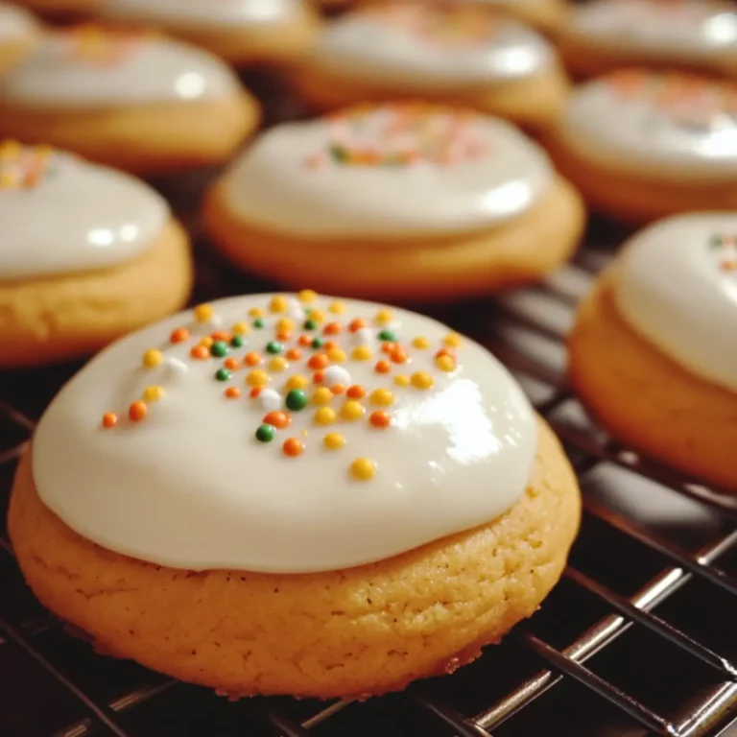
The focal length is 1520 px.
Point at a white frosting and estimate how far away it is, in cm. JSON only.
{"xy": [271, 491], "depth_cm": 16.9}
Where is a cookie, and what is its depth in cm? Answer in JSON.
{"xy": [294, 499], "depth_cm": 16.8}
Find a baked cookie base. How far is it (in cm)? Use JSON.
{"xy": [308, 609], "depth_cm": 16.7}
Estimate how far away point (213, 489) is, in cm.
16.9
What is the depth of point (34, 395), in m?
0.227
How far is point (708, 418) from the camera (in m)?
0.204
